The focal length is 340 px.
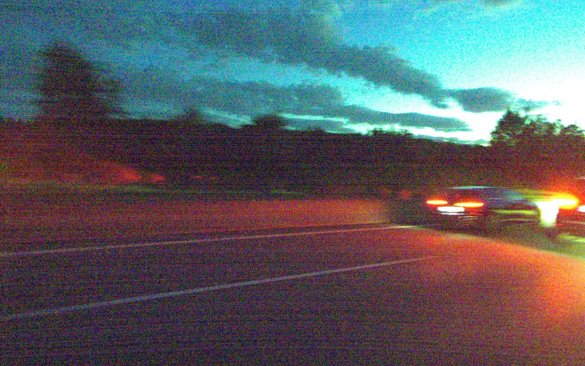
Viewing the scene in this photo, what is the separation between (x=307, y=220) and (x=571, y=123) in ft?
290

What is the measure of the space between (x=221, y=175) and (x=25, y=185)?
2138cm

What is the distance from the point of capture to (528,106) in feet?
228

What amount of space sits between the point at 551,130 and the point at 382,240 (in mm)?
83354

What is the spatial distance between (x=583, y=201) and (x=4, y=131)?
73502 millimetres

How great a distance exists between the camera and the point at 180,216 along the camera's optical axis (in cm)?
929

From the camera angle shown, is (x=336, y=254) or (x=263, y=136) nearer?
(x=336, y=254)

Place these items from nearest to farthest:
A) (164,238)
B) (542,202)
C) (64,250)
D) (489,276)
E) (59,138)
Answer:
(489,276) < (542,202) < (64,250) < (164,238) < (59,138)

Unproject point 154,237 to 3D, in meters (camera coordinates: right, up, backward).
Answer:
(-3.40, -1.28, -8.43)

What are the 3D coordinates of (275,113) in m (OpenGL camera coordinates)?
(-2.34, 9.24, -47.26)

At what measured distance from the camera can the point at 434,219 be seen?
9.20 m

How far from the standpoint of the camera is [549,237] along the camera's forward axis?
600cm

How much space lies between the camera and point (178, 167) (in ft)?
144

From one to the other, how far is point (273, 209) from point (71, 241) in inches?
211

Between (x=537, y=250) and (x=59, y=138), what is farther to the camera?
(x=59, y=138)

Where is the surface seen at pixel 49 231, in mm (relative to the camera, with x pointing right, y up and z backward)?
(-5501, -1048, -7724)

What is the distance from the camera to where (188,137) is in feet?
143

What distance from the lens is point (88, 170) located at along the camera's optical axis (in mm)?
43140

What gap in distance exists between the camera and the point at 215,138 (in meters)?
47.9

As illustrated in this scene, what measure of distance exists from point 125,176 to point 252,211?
121ft

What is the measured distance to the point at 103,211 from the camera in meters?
8.37

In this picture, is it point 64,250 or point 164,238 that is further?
point 164,238

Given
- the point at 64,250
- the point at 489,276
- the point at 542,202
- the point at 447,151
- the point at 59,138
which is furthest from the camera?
the point at 447,151
